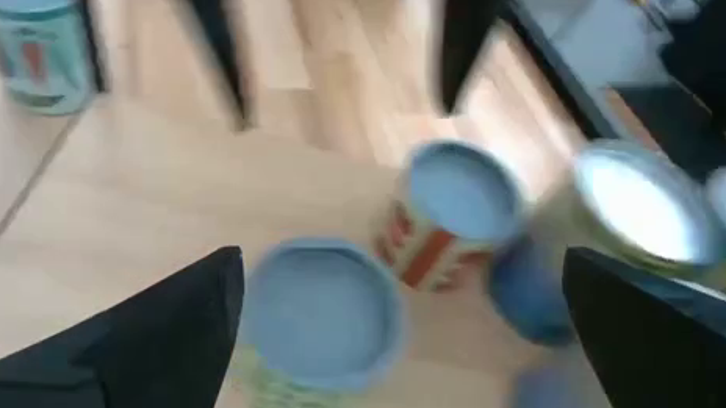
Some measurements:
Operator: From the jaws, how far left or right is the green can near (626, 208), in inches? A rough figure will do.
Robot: Centering the tool tip on the green can near (626, 208) calls for a sideways translation of 4 inches to the right.
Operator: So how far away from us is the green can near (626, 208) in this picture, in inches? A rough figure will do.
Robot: The distance between the camera and the green can near (626, 208) comes out to 9 inches.
